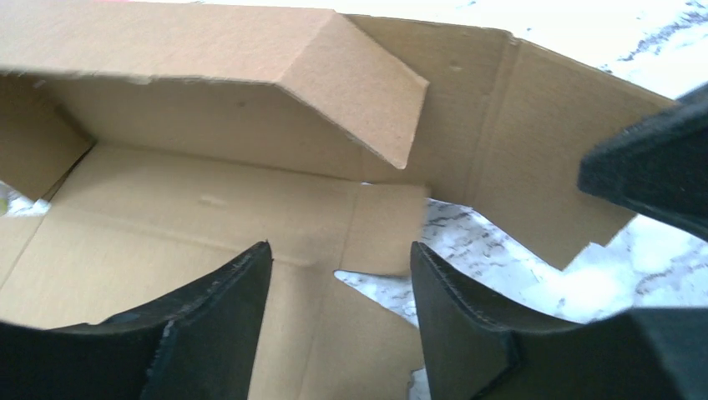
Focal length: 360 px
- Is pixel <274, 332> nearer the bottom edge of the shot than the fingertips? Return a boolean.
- True.
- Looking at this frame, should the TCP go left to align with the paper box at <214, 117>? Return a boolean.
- True
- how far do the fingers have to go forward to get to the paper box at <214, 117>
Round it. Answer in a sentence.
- The forward offset of the paper box at <214, 117> from the gripper's fingertips along the tool axis is 6 cm.
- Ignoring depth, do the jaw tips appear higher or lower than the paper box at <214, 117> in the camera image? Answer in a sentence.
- In the camera image, the jaw tips appear lower than the paper box at <214, 117>.
